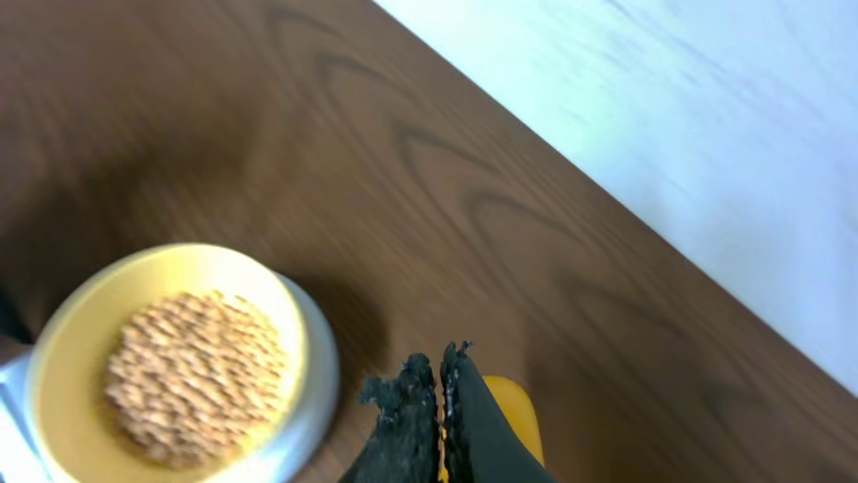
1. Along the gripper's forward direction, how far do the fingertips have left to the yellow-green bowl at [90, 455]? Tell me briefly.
Roughly 64 millimetres ahead of the tips.
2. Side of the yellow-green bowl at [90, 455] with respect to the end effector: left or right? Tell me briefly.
My answer: left.
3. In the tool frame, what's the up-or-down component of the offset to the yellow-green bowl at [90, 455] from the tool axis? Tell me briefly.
You need 98 millimetres down.
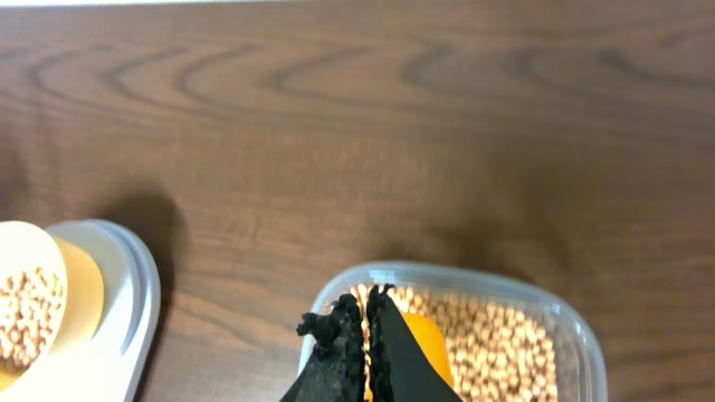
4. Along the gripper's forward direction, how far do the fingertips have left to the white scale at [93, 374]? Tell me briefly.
Roughly 119 millimetres ahead of the tips.
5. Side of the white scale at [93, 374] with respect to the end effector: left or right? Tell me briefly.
My answer: left.
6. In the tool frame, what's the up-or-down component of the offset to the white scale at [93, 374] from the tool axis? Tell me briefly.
You need 163 millimetres down.
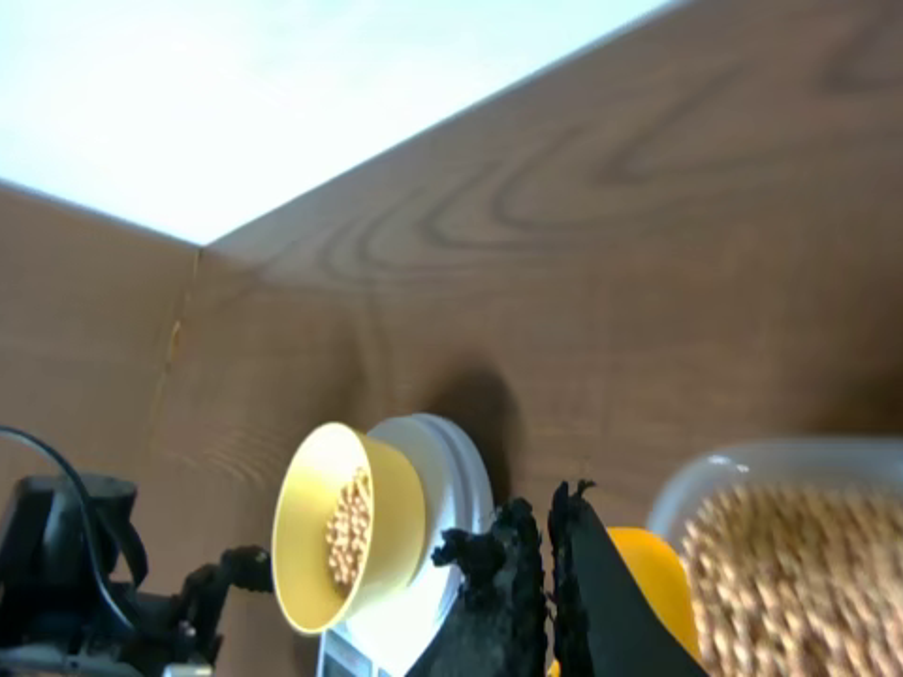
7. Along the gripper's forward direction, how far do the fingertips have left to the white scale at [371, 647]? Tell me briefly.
Roughly 203 millimetres ahead of the tips.
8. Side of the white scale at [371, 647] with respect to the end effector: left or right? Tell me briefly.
My answer: left.
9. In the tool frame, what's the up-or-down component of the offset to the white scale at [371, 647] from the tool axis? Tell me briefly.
You need 279 millimetres down.
